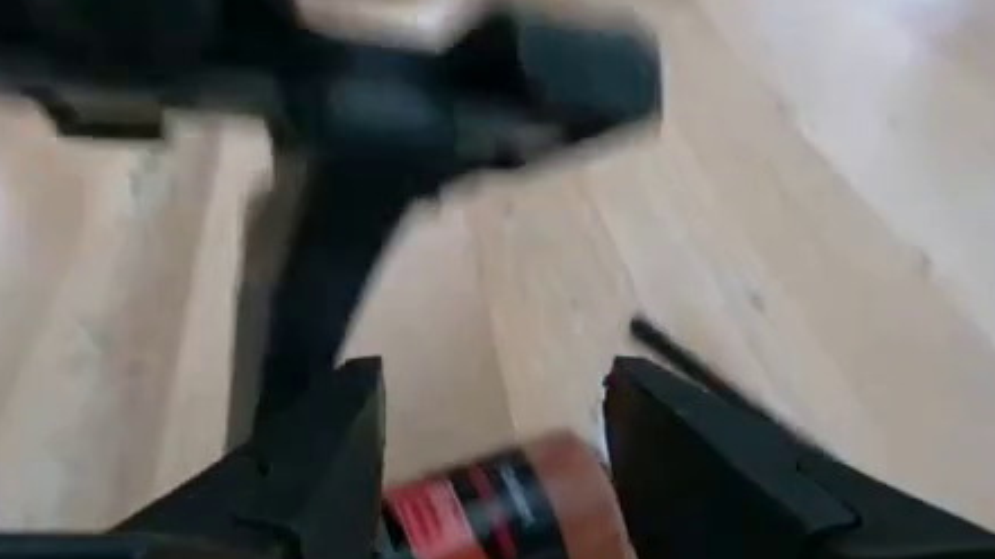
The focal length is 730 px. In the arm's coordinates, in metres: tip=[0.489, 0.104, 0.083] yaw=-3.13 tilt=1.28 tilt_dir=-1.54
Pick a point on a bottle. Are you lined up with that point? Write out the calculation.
Bottle: at (497, 528)
Spot straight below the gripper: (495, 549)
Gap right in the picture ≈ 0.000 m
Gap up in the picture ≈ 0.004 m
Picture right, in the arm's axes = (cos(yaw), sin(yaw)) = (cos(-3.13), sin(-3.13)) = (-1.000, -0.012)
Picture up, in the arm's axes = (-sin(yaw), cos(yaw)) = (0.012, -1.000)
Move = gap right × picture right + gap up × picture up = 0.000 × (-1.000, -0.012) + 0.004 × (0.012, -1.000) = (0.000, -0.004) m
Target = tip + move = (0.489, 0.104) + (0.000, -0.004) = (0.489, 0.100) m
Length of the move = √(0.000² + (-0.004)²) = 0.004 m
Lined up (within 0.02 m)? 0.004 < 0.02, so yes
